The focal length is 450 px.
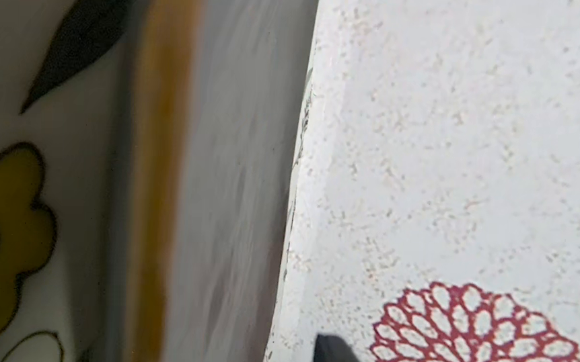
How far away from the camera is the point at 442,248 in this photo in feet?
1.380

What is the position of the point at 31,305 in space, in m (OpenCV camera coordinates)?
(-0.064, 0.029, 0.109)

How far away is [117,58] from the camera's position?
109 millimetres

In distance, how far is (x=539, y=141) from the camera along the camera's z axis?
359 mm

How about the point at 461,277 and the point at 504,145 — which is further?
the point at 461,277

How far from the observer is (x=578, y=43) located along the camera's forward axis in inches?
12.75

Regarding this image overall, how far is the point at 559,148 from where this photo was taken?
35.6cm

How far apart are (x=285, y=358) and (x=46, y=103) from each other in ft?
1.581

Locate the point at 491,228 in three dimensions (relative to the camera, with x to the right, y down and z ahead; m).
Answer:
(0.155, 0.031, 0.398)

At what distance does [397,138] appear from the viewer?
0.392 m

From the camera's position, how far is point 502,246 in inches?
15.80

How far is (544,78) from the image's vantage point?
0.339 m

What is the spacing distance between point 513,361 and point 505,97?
215 millimetres

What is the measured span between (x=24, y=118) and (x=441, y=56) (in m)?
0.324

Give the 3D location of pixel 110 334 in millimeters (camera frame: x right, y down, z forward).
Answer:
(-41, 32, 102)

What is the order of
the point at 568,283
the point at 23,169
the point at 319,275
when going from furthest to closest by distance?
the point at 319,275
the point at 568,283
the point at 23,169

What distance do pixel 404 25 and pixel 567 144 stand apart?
0.446 ft

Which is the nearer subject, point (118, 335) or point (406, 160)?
point (118, 335)

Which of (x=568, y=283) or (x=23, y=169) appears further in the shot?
(x=568, y=283)

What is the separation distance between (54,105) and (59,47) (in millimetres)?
13

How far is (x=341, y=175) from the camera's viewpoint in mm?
424

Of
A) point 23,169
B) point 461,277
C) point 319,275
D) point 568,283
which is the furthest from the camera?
point 319,275

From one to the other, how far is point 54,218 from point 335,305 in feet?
1.318
